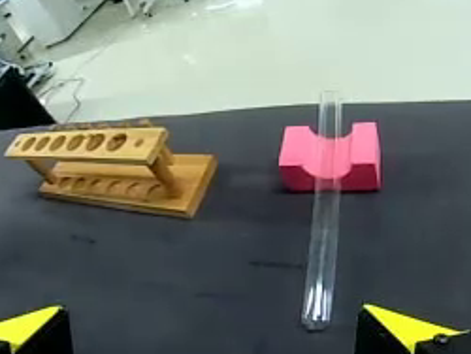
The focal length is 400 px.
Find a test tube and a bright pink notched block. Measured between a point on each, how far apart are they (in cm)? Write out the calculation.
Test tube: at (326, 206), depth ≈ 31.1 cm
Bright pink notched block: at (355, 159), depth ≈ 29.7 cm
Offset in the image plane ≈ 4.2 cm
Depth offset = 31.1 - 29.7 = 1.4 cm
Total distance = √(offset in the image plane² + depth offset²) = √(4.2² + 1.4²) = 4.4 cm
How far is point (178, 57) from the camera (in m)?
2.37
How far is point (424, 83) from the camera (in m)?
1.51
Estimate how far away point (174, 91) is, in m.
2.12
